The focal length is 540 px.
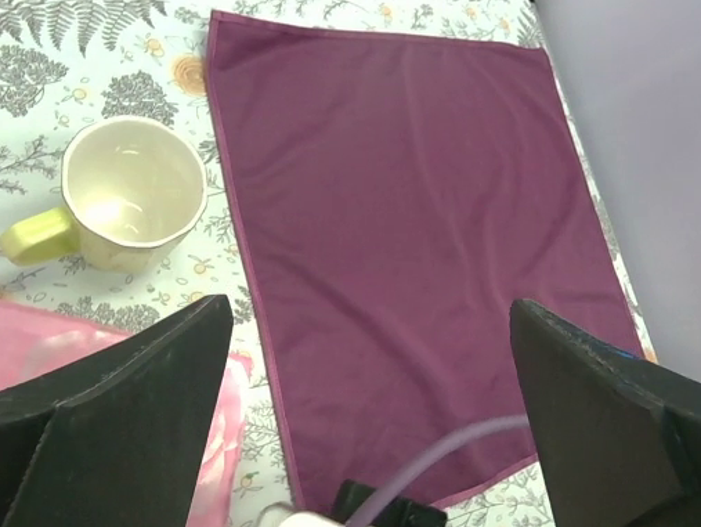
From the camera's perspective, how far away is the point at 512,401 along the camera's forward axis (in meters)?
0.557

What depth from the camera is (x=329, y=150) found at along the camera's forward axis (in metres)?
0.529

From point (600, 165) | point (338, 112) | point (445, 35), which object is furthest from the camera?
point (600, 165)

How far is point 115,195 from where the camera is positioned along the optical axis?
40.1 centimetres

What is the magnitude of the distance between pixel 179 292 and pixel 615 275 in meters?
0.542

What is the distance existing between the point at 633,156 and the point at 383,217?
15.71 inches

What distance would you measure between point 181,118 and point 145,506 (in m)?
0.419

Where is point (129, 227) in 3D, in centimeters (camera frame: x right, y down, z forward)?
(-16.7, -2.8, 41.6)

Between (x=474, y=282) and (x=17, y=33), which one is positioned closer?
(x=17, y=33)

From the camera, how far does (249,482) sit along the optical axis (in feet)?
1.384

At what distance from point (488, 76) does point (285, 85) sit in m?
0.282

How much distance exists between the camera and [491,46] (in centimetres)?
68.2

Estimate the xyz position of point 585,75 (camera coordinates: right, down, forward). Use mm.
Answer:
(336, -268, 748)

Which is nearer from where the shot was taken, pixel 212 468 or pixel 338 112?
pixel 212 468

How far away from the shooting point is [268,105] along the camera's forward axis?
51.0cm

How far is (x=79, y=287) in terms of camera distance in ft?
1.315

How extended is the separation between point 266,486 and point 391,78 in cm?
42.5

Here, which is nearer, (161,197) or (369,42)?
(161,197)

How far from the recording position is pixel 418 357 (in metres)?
0.518

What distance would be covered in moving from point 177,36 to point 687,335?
0.691 meters

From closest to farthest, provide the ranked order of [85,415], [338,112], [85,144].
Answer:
[85,415]
[85,144]
[338,112]

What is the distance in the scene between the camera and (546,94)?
0.711 metres

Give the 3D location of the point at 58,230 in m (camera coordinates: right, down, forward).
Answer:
(-0.165, -0.019, 0.311)
